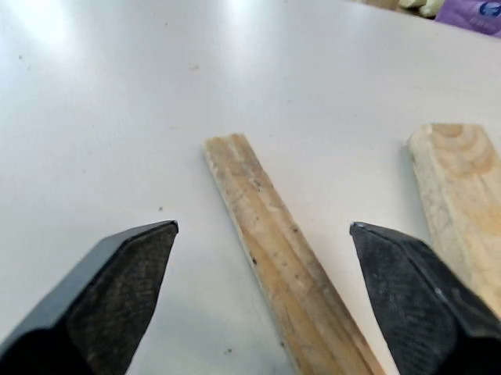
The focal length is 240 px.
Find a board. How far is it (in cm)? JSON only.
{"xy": [322, 339], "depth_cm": 8.9}
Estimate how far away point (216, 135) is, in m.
0.16
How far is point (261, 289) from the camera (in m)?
0.11
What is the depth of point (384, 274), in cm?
7.4
